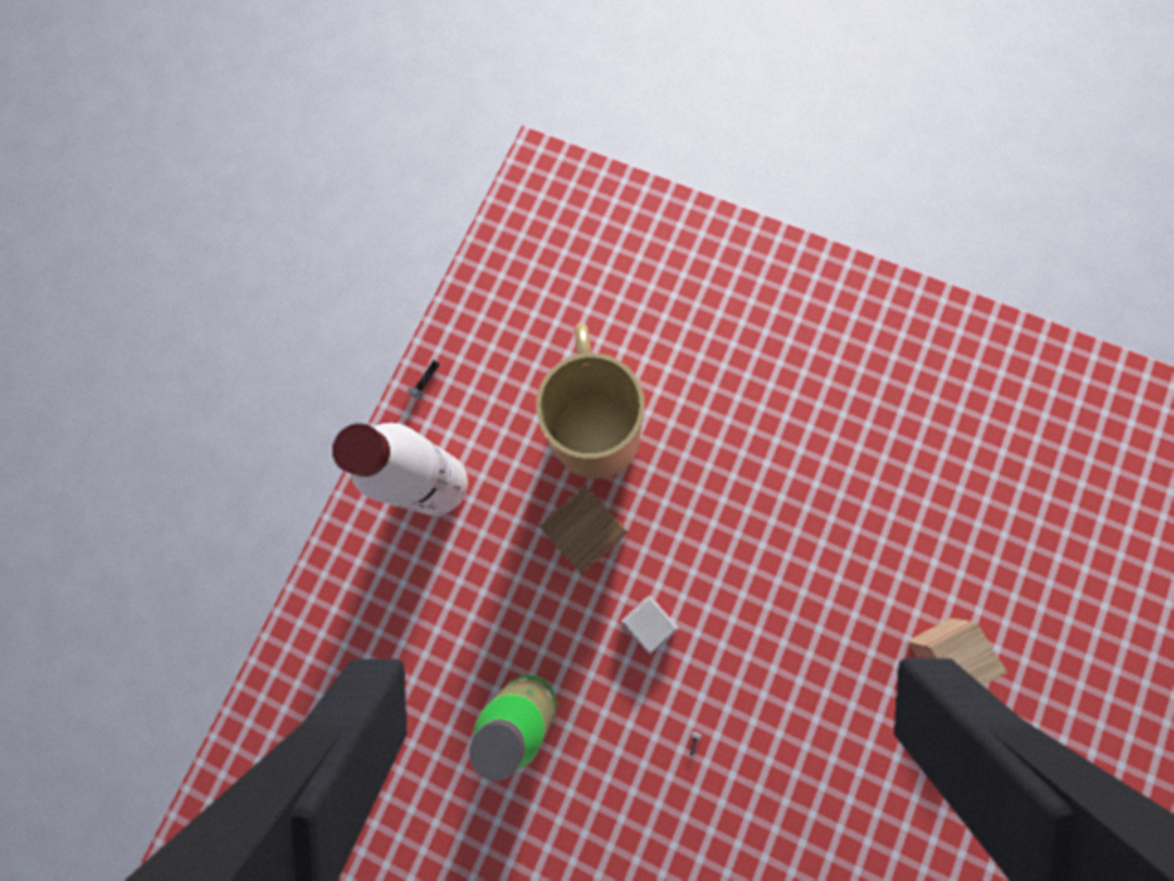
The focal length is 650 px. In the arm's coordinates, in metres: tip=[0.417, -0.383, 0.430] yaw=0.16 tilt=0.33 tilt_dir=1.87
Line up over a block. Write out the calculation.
Block: at (650, 624)
Spot straight below the gripper: (629, 595)
Offset right in the image ≈ 0.015 m
Offset up in the image ≈ -0.020 m
Image right, in the arm's axes = (cos(yaw), sin(yaw)) = (cos(0.16), sin(0.16)) = (0.987, 0.159)
Image up, in the arm's axes = (-sin(yaw), cos(yaw)) = (-0.159, 0.987)
Move = offset right × image right + offset up × image up = 0.015 × (0.987, 0.159) + (-0.020) × (-0.159, 0.987) = (0.018, -0.017) m
Goal = tip + move = (0.417, -0.383) + (0.018, -0.017) = (0.435, -0.400) m
Distance to move = √(0.018² + (-0.017)²) = 0.025 m
Lined up already (within 0.02 m)? 0.025 ≥ 0.02, so no
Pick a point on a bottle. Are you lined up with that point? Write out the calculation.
Bottle: at (512, 727)
Spot straight below the gripper: (629, 595)
Offset right in the image ≈ -0.069 m
Offset up in the image ≈ -0.068 m
Image right, in the arm's axes = (cos(yaw), sin(yaw)) = (cos(0.16), sin(0.16)) = (0.987, 0.159)
Image up, in the arm's axes = (-sin(yaw), cos(yaw)) = (-0.159, 0.987)
Move = offset right × image right + offset up × image up = -0.069 × (0.987, 0.159) + (-0.068) × (-0.159, 0.987) = (-0.057, -0.078) m
Goal = tip + move = (0.417, -0.383) + (-0.057, -0.078) = (0.360, -0.461) m
Distance to move = √((-0.057)² + (-0.078)²) = 0.097 m
Lined up (within 0.02 m)? 0.097 ≥ 0.02, so no
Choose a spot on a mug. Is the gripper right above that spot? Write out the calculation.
Mug: at (591, 412)
Spot straight below the gripper: (629, 595)
Offset right in the image ≈ -0.029 m
Offset up in the image ≈ 0.147 m
Image right, in the arm's axes = (cos(yaw), sin(yaw)) = (cos(0.16), sin(0.16)) = (0.987, 0.159)
Image up, in the arm's axes = (-sin(yaw), cos(yaw)) = (-0.159, 0.987)
Move = offset right × image right + offset up × image up = -0.029 × (0.987, 0.159) + 0.147 × (-0.159, 0.987) = (-0.052, 0.140) m
Goal = tip + move = (0.417, -0.383) + (-0.052, 0.140) = (0.365, -0.243) m
Distance to move = √((-0.052)² + 0.140²) = 0.149 m
Lined up (within 0.02 m)? 0.149 ≥ 0.02, so no
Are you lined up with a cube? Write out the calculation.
Cube: at (962, 648)
Spot straight below the gripper: (629, 595)
Offset right in the image ≈ 0.230 m
Offset up in the image ≈ -0.034 m
Image right, in the arm's axes = (cos(yaw), sin(yaw)) = (cos(0.16), sin(0.16)) = (0.987, 0.159)
Image up, in the arm's axes = (-sin(yaw), cos(yaw)) = (-0.159, 0.987)
Move = offset right × image right + offset up × image up = 0.230 × (0.987, 0.159) + (-0.034) × (-0.159, 0.987) = (0.232, 0.003) m
Goal = tip + move = (0.417, -0.383) + (0.232, 0.003) = (0.649, -0.380) m
Distance to move = √(0.232² + 0.003²) = 0.232 m
Lined up (within 0.02 m)? 0.232 ≥ 0.02, so no
